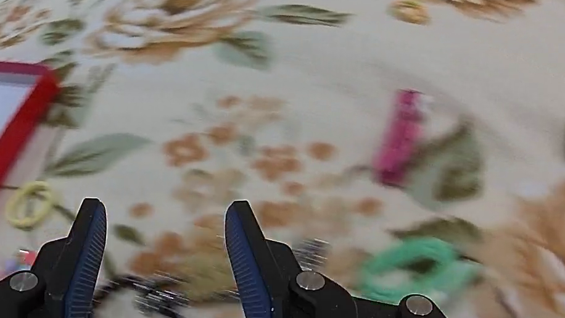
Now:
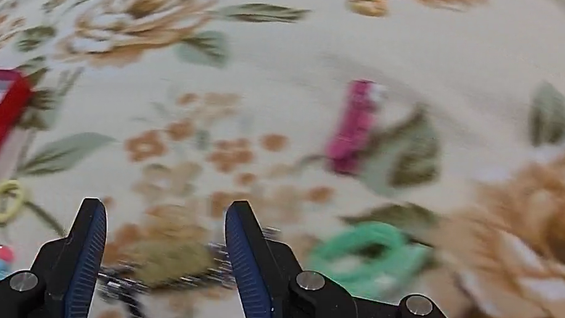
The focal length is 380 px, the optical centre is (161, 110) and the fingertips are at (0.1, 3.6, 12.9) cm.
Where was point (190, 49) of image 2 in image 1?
[230, 49]
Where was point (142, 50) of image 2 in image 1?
[178, 48]
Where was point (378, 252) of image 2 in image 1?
[428, 268]
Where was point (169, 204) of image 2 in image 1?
[215, 213]
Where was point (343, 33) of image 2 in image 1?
[386, 39]
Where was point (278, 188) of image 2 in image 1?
[326, 199]
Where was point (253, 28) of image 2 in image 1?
[294, 30]
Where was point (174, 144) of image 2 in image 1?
[215, 148]
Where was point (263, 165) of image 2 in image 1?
[310, 175]
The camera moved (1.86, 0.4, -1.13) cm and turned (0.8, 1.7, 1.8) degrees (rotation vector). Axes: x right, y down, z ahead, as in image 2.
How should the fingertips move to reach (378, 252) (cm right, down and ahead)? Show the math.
In image 1: (428, 268)
Lens distortion: too large to triangulate
Estimated depth ≈ 13.6 cm
Right of the camera ≈ 9.4 cm
Down from the camera ≈ 6.1 cm
From the fingertips = (right, down, depth) - fingertips = (9.4, 6.1, 13.6) - (0.1, 3.6, 12.9) = (9.3, 2.5, 0.7) cm
Between the fingers? no
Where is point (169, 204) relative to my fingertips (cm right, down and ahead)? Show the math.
In image 1: (215, 213)
Lens distortion: small
Without the rotation = (215, 213) rotated by (-0.8, -1.7, -1.8) degrees = (207, 217)
Disparity in x = 207 - 169 = 38 px
Pixels from centre = 207 - 161 = 46 px
Depth = (focal length * move right - pixels from centre * move ahead) / disparity = (380 * 1.86 - 46 * (-1.13)) / 38 = (706.8 - (-51.98)) / 38 = 758.78 / 38 = 20.0 cm
Right of the camera = (x - centre x) * depth / focal length = (169 - 161) * 20.0 / 380 = 0.4 cm
Down from the camera = (y - centre y) * depth / focal length = (204 - 110) * 20.0 / 380 = 4.9 cm
From the fingertips = (right, down, depth) - fingertips = (0.4, 4.9, 20.0) - (0.1, 3.6, 12.9) = (0.3, 1.3, 7.1) cm
Between the fingers? no
